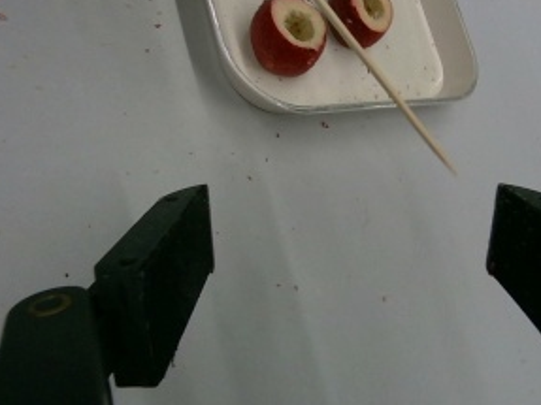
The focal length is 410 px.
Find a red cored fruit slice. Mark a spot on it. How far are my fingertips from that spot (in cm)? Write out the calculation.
Where the fingertips would meet: pixel (346, 206), depth ~ 11.2 cm
Red cored fruit slice: pixel (289, 25), depth ~ 16.5 cm
Ahead = object depth - fingertip depth = 16.5 - 11.2 = 5.3 cm
Right of the fingertips ~ -1.9 cm
Down from the fingertips ~ -7.0 cm
Distance = sqrt(ahead**2 + right**2 + down**2) = sqrt(5.3**2 + (-1.9)**2 + (-7.0)**2) = 9.0 cm
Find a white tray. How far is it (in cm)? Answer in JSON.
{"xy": [425, 55], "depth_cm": 23.0}
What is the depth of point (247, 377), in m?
0.137
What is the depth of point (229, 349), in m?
0.136
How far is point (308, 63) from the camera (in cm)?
16.3
